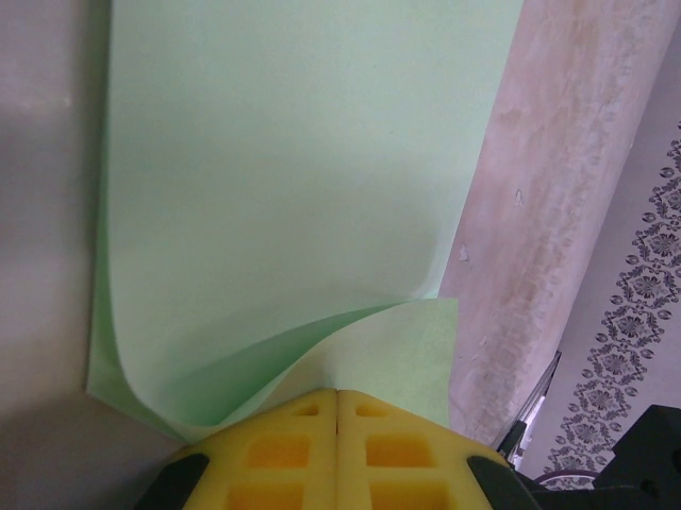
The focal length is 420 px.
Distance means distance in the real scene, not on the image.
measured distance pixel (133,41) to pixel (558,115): 187 mm
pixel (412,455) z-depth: 72 mm
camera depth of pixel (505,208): 164 mm
